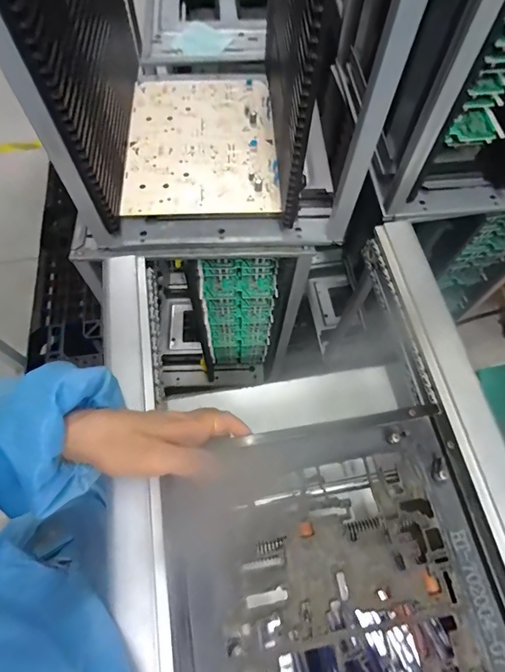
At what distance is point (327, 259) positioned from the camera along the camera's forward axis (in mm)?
1192

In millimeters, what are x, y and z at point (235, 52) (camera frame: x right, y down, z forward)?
(-31, -523, 705)

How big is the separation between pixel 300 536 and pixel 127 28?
668 millimetres

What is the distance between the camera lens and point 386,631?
31.1 cm

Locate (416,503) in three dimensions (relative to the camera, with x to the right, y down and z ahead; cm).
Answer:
(15.0, 15.4, 35.0)

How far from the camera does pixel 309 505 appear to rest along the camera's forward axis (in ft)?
1.146

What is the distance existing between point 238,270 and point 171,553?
0.432 metres

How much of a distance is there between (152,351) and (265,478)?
0.176 meters

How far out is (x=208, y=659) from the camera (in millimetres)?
299

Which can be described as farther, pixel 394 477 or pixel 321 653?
pixel 394 477

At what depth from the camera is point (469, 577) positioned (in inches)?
12.84

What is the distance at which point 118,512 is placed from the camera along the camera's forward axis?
1.089ft

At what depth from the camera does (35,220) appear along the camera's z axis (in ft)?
4.595

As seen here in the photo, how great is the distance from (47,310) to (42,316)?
0.079ft

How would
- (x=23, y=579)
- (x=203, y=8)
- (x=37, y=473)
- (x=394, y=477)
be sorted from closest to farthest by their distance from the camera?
(x=37, y=473)
(x=23, y=579)
(x=394, y=477)
(x=203, y=8)

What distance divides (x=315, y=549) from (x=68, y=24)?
513 millimetres

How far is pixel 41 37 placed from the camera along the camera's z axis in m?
0.286

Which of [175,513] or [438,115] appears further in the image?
[438,115]

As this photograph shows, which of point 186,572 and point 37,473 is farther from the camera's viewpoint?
point 186,572

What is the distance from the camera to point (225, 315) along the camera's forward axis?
736mm

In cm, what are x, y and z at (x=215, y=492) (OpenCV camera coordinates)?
(-3.4, 14.2, 34.7)

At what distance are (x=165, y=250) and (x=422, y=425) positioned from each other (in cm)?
36.7

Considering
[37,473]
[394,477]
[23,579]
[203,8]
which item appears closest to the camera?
[37,473]
